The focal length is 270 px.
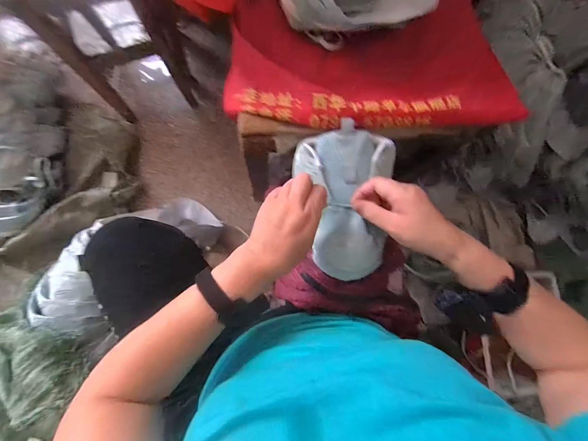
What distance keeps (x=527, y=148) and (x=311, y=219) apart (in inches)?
22.70

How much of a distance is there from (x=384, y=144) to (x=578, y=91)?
0.508 m

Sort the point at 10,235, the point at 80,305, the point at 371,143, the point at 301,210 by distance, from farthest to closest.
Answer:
the point at 10,235 → the point at 80,305 → the point at 371,143 → the point at 301,210

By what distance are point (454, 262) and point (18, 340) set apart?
73.3cm

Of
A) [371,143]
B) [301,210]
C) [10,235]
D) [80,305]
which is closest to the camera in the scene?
[301,210]

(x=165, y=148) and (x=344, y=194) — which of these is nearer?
(x=344, y=194)

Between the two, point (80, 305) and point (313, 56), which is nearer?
point (313, 56)

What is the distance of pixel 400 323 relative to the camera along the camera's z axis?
371mm

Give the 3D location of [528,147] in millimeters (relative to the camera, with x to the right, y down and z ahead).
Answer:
(508, -158, 585)

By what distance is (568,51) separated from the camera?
56.1 centimetres

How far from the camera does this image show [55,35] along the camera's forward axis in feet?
1.780

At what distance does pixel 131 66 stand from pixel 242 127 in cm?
77.6

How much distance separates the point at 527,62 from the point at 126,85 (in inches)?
40.83

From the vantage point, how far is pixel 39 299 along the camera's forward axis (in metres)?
0.587

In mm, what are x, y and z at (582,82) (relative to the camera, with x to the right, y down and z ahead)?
(585, -280, 548)

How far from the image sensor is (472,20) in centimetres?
43.6

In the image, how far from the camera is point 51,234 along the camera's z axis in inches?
28.47

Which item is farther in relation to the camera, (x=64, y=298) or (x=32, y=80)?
(x=32, y=80)

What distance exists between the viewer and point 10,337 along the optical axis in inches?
19.43

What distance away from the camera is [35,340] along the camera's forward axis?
1.648ft

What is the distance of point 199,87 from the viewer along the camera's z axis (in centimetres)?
87.6

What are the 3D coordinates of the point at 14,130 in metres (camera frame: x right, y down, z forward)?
(-0.722, -0.232, 0.697)

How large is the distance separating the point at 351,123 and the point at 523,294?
0.286 metres
